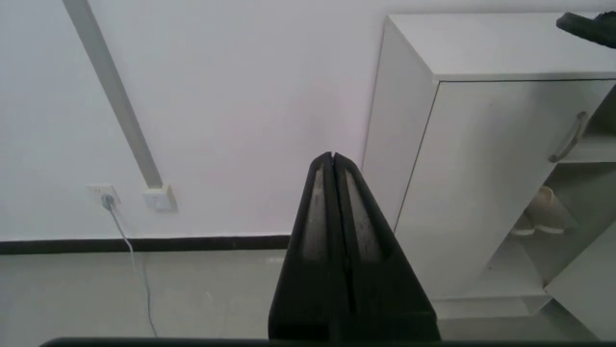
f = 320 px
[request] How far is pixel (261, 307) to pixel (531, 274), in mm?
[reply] 832 mm.
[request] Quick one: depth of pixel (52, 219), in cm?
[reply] 101.4 cm.
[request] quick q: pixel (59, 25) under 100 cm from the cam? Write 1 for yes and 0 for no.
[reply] 1
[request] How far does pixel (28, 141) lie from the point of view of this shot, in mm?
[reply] 808 mm.
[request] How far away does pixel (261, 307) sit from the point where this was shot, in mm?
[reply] 1004 mm.
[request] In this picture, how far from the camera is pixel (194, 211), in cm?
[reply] 100.4 cm.
